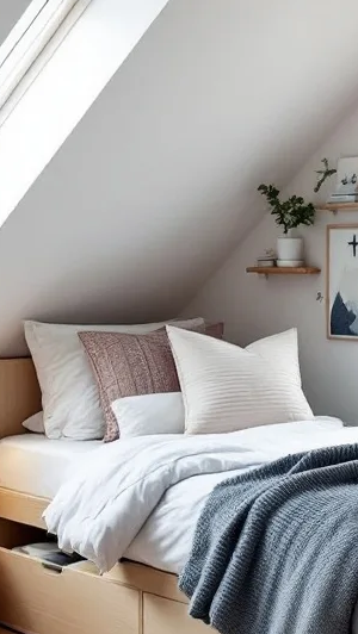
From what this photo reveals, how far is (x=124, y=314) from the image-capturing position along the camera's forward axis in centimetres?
527

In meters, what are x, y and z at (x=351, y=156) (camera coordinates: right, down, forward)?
(0.70, -0.65, 4.95)

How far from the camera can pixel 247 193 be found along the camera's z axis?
16.6ft

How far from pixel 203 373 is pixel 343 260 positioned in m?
0.88

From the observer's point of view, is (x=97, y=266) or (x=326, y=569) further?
(x=97, y=266)

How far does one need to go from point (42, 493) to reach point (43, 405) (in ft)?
1.46

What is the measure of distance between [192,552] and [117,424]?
1.15m

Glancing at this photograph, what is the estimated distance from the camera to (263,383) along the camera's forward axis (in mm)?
4520

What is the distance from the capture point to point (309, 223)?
504 centimetres

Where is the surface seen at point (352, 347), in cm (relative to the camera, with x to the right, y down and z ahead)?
(71, 12, 498)

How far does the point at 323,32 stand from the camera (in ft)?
14.5

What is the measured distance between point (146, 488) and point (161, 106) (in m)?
1.38

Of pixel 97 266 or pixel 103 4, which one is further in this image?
pixel 97 266

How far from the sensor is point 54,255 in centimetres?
459

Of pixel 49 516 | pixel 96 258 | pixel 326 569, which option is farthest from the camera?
pixel 96 258

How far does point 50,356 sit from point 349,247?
1282mm

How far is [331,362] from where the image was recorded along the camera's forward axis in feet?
16.6

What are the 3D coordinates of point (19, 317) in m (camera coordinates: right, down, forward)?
(-0.62, 0.00, 4.81)

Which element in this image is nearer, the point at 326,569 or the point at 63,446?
the point at 326,569

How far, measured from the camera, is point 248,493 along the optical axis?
132 inches

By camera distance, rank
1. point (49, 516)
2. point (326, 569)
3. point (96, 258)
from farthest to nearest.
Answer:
1. point (96, 258)
2. point (49, 516)
3. point (326, 569)

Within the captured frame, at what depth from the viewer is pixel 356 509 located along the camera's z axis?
3.07 meters

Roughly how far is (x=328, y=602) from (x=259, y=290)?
2.52 m
